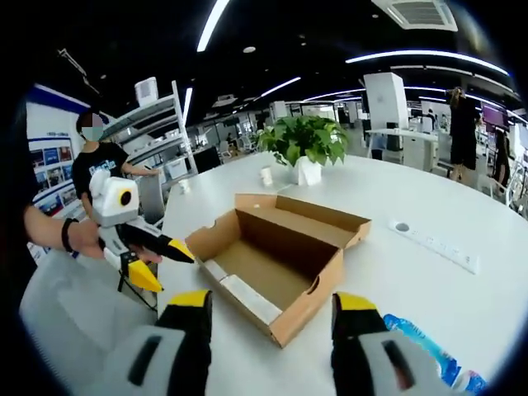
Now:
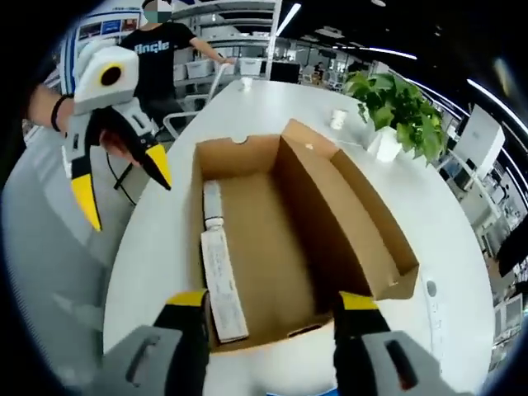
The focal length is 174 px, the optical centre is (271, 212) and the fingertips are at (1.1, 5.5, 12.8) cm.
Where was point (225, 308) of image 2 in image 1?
[263, 308]
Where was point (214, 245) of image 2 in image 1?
[234, 283]
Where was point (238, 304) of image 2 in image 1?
[268, 301]
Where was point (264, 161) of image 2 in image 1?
[233, 232]
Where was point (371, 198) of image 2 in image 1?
[320, 212]
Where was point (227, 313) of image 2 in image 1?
[265, 310]
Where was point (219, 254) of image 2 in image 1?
[239, 285]
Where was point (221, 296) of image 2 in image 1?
[255, 303]
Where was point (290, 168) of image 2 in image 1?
[253, 225]
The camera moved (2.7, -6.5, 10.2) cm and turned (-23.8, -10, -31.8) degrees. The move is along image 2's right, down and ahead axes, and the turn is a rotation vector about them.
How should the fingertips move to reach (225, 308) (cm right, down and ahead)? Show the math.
Match in image 1: (263, 308)
Lens distortion: noticeable, but triangulation still works here
With the camera's turn undone = (263, 308) rotated by (23.8, 10, 31.8) degrees = (266, 222)
Disparity in y = 222 − 308 = -86 px
Pixels from centre = 222 − 212 = 10 px
Depth = (focal length × move down − pixels from centre × move ahead) / disparity = (174 × (-6.5) − 10 × 10.2) / (-86) = (-1131 − 102) / (-86) = -1233 / (-86) = 14.3 cm
Right of the camera ≈ -4.4 cm
Down from the camera ≈ 9.2 cm
From the fingertips = (right, down, depth) − fingertips = (-4.4, 9.2, 14.3) − (1.1, 5.5, 12.8) = (-5.5, 3.7, 1.5) cm
Between the fingers? no
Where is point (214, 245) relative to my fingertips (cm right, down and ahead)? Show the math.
Match in image 1: (234, 283)
Lens distortion: small
With the camera's turn undone = (234, 283) rotated by (23.8, 10, 31.8) degrees = (255, 190)
Disparity in y = 190 − 245 = -55 px
Pixels from centre = 190 − 212 = -22 px
Depth = (focal length × move down − pixels from centre × move ahead) / disparity = (174 × (-6.5) − (-22) × 10.2) / (-55) = (-1131 − (-224.4)) / (-55) = -906.6 / (-55) = 16.5 cm
Right of the camera ≈ -5.8 cm
Down from the camera ≈ 3.3 cm
From the fingertips = (right, down, depth) − fingertips = (-5.8, 3.3, 16.5) − (1.1, 5.5, 12.8) = (-6.9, -2.2, 3.7) cm
Between the fingers? no
